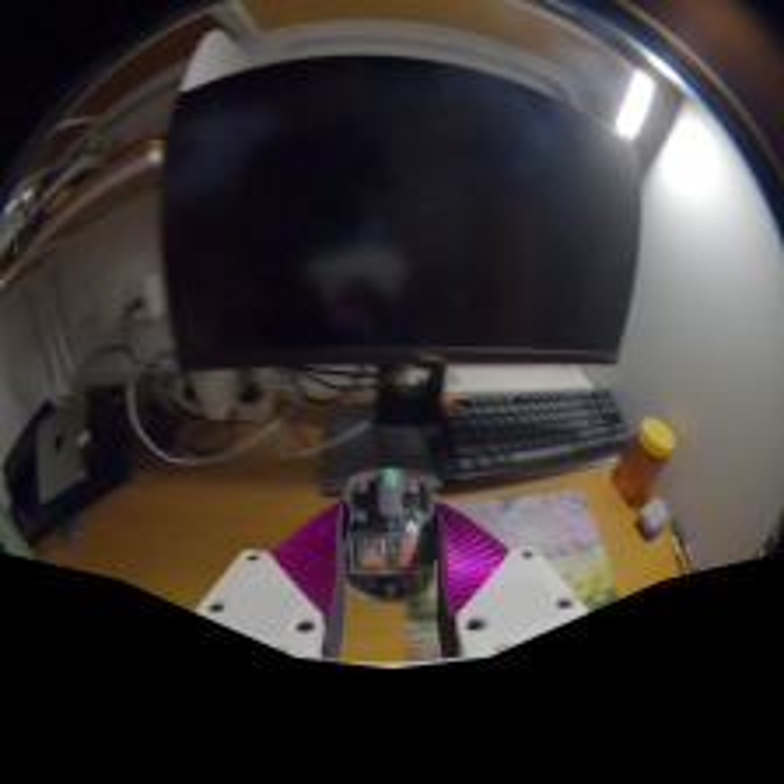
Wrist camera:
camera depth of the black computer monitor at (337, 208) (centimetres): 22.4
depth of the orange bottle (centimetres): 33.7
